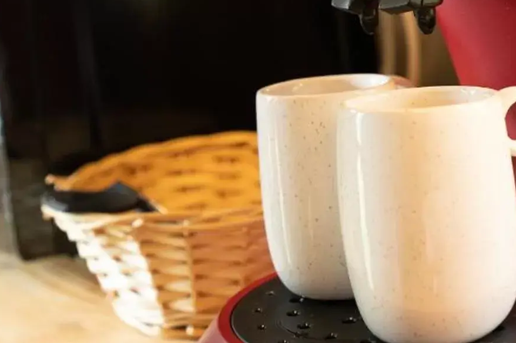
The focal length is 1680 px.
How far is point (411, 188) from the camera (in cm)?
63.4
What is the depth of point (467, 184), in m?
0.639
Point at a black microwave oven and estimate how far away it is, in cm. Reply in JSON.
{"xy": [74, 13], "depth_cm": 101.2}
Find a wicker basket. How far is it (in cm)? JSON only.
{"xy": [175, 238], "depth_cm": 83.0}
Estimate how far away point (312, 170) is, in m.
0.702
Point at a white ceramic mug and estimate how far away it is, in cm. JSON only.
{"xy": [435, 210], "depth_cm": 63.5}
